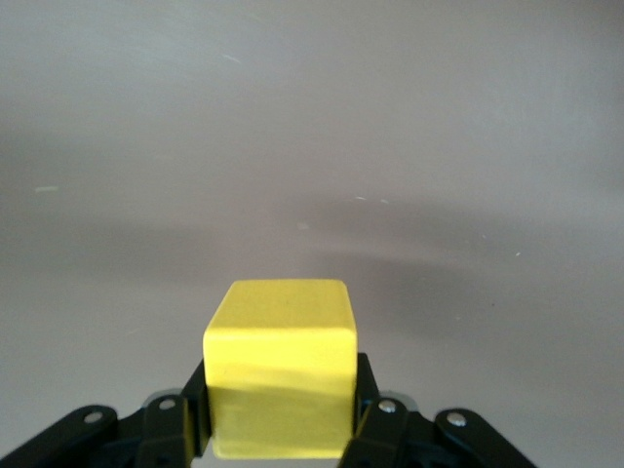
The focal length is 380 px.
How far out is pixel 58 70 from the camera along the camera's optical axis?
0.29 m

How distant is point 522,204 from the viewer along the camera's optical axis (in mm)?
323

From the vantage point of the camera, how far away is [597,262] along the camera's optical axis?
339 millimetres

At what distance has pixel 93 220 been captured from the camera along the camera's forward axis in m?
0.33

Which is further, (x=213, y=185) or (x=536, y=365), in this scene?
(x=536, y=365)

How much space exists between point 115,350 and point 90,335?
1.08 inches

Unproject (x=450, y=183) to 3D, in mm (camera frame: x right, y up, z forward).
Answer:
(115, 44, 318)

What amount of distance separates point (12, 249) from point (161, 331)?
0.15 metres

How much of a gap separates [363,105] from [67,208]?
0.27 metres

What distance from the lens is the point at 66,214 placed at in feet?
1.07

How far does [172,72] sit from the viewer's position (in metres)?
0.29

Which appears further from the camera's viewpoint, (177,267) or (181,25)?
(177,267)

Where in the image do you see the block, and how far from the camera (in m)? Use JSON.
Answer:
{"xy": [279, 367], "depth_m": 0.121}

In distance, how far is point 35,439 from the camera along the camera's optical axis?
99 millimetres

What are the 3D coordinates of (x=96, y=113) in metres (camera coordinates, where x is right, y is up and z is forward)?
(-0.176, 0.098, 0.301)

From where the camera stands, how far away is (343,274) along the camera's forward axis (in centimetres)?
34.1

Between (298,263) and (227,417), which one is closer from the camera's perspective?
(227,417)

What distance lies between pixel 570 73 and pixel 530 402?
0.31m
